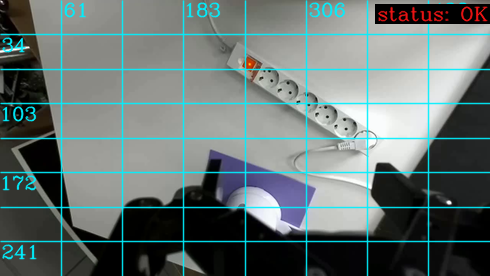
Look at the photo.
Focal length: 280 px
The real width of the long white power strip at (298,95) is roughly 4.4 cm.
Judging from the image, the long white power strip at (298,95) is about 27.8 cm long.
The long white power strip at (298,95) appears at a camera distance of 52.0 cm.
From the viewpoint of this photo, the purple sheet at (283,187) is 65.0 cm away.
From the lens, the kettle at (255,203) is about 62.2 cm away.
